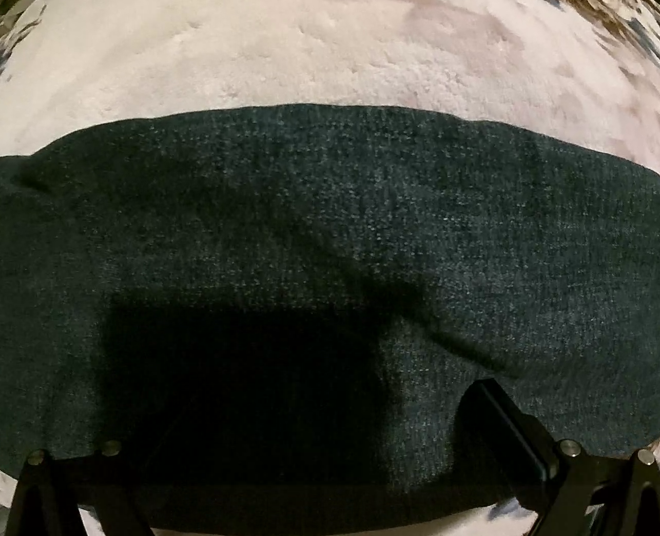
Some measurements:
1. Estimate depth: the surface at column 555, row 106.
14 centimeters
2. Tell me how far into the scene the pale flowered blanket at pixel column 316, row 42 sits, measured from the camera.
13 centimeters
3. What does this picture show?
A piece of dark denim-like fabric lies on a pale, soft patterned blanket, with black gripper fingers and a shadow at the bottom of the view.
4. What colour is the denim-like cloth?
Dark blue, almost black
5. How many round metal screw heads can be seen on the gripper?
There are four round metal screw heads.
